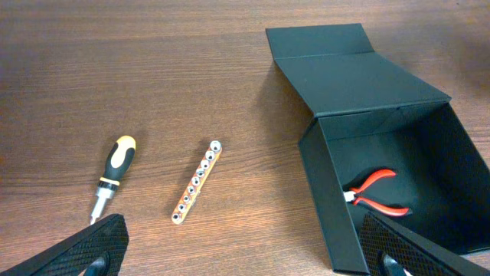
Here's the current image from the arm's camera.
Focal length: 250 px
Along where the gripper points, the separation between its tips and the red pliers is 202mm.
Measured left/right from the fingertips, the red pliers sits 150mm right.
